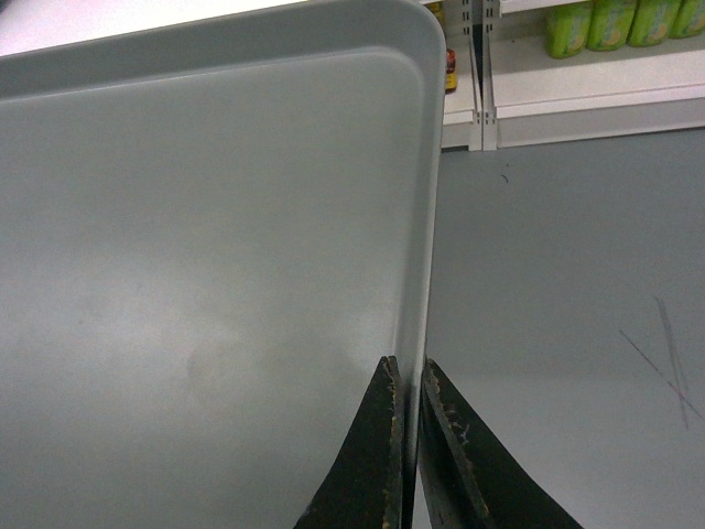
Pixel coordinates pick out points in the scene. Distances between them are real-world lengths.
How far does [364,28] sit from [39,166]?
143mm

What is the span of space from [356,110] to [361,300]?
0.071 m

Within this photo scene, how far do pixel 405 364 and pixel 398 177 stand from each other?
0.062m

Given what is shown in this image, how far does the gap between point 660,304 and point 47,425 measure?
1.080m

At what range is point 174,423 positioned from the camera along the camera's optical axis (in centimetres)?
11.4

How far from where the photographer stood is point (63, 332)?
13.5 centimetres

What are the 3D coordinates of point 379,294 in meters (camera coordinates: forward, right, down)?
(0.116, 0.005, 0.006)

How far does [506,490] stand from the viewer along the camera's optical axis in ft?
0.210

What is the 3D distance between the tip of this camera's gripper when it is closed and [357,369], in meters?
0.012

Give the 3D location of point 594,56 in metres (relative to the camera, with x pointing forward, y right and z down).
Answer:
(1.162, 0.608, -0.570)

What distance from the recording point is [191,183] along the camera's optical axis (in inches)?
6.04

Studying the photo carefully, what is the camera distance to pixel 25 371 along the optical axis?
135 millimetres

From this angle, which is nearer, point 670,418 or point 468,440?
point 468,440

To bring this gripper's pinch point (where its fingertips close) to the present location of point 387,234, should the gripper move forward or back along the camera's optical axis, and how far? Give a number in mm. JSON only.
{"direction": "forward", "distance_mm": 23}

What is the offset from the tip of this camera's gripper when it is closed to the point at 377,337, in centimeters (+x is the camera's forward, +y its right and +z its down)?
(1.1, -0.5, -0.7)

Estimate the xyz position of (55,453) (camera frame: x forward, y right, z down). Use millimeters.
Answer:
(120, -83, 49)

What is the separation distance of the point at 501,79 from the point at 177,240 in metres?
1.260

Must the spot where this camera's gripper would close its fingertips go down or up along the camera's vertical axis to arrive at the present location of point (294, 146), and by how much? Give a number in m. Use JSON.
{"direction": "up", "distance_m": 0.066}

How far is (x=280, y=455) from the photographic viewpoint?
0.108m

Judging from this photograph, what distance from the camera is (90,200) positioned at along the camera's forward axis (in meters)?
0.161

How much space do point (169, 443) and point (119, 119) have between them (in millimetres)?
137

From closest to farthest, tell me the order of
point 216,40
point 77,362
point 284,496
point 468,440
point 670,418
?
point 468,440, point 284,496, point 77,362, point 216,40, point 670,418

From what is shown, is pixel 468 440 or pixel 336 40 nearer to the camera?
pixel 468 440

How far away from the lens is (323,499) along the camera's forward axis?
0.063 metres

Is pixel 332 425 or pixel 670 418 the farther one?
pixel 670 418

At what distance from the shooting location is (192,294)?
128 millimetres

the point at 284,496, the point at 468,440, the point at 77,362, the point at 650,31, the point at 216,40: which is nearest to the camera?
the point at 468,440
